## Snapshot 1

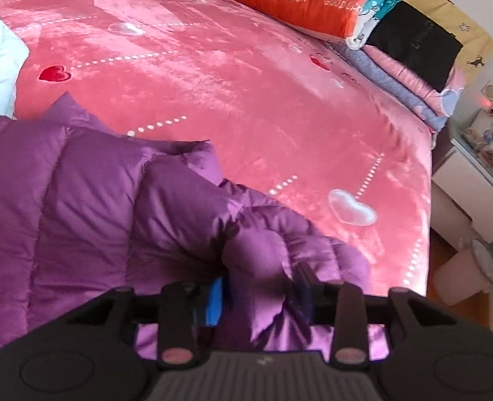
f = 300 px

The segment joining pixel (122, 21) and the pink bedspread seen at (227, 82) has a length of 310 mm.
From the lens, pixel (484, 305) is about 1008 mm away.
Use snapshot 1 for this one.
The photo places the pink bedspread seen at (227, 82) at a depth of 515 mm.
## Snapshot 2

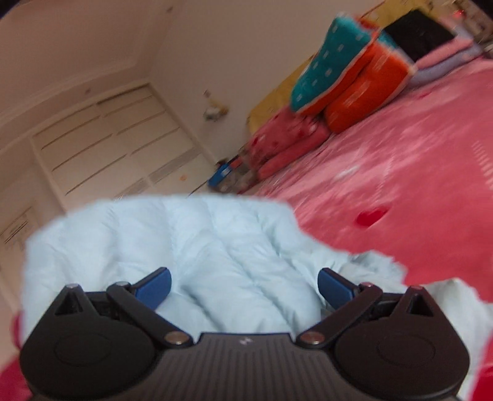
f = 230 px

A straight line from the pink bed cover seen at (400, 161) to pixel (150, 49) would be 2767 mm long.
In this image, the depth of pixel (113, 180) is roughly 1957 mm.
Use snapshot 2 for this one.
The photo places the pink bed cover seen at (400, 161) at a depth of 390 mm.
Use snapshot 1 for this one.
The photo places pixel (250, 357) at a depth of 62 mm.
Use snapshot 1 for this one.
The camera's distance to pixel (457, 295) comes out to 979 mm.
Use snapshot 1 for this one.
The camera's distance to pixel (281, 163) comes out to 415 mm.
